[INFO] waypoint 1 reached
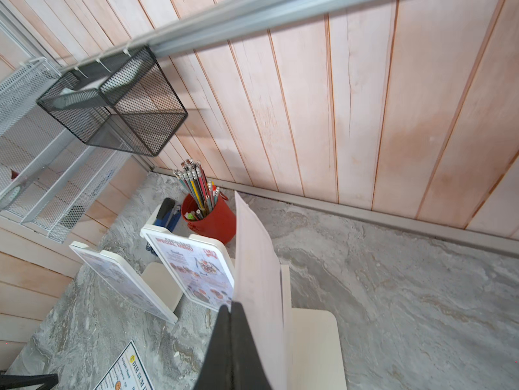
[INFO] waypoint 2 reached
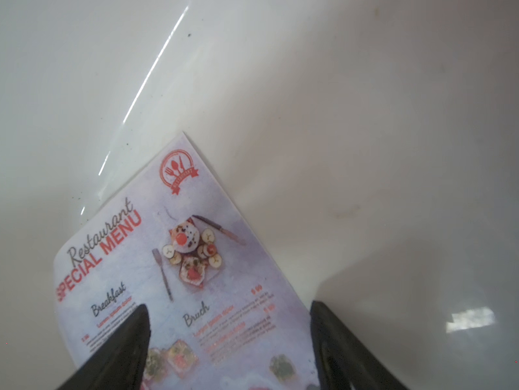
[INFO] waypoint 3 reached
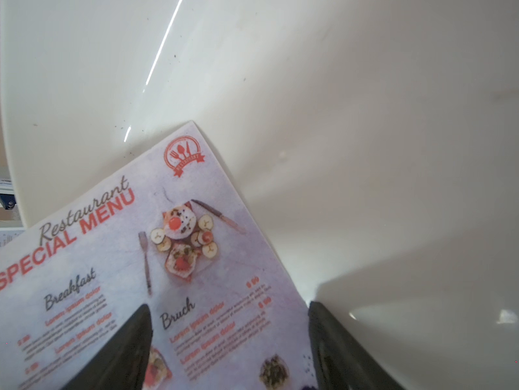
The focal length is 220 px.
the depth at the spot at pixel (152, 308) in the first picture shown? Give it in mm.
around 440mm
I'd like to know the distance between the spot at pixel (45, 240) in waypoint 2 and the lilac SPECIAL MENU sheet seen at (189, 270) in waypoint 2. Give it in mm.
around 120mm
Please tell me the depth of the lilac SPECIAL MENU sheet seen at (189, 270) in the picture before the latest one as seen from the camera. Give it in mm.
around 109mm
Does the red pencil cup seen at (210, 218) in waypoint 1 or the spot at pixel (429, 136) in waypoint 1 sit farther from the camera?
the red pencil cup seen at (210, 218) in waypoint 1
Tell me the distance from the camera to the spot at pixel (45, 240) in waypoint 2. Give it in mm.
around 138mm
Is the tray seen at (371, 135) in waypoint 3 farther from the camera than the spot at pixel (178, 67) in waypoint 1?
nope
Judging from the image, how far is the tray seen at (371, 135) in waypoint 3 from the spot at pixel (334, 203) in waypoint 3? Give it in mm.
around 26mm
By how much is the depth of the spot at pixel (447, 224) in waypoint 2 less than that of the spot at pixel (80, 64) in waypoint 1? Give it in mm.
358mm
